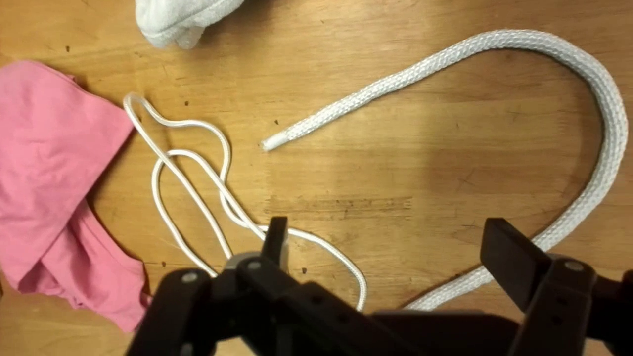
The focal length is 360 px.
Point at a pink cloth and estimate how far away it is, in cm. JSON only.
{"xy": [65, 129], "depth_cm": 34.5}
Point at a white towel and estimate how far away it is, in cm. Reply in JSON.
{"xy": [172, 20], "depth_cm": 25.4}
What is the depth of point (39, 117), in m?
0.347
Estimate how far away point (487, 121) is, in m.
0.296
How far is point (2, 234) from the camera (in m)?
0.348
